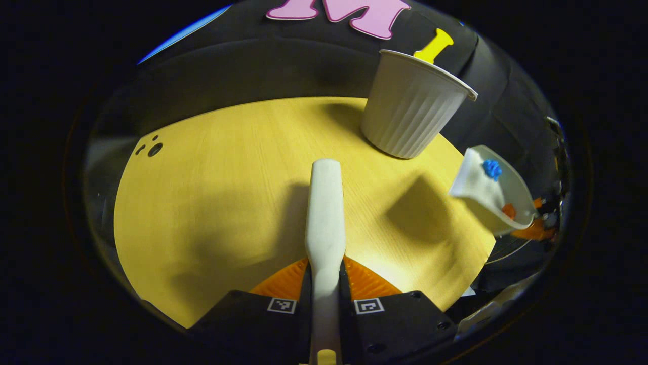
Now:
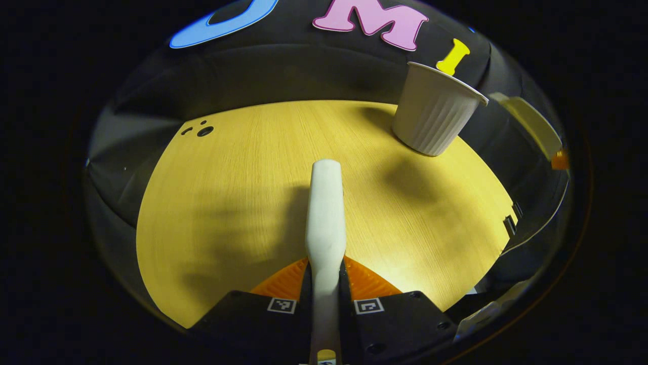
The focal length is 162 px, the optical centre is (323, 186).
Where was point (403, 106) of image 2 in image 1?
[374, 101]
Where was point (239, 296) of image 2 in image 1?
on the gripper
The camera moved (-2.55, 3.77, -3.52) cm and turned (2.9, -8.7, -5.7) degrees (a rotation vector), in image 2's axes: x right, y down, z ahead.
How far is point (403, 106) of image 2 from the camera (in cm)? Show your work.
Same point in image 1: (374, 101)
Lens distortion: too large to triangulate
Depth: about 25.6 cm
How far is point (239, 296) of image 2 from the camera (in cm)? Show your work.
Same point in image 1: it moves with the camera, so can't triangulate
Depth: about 6.0 cm
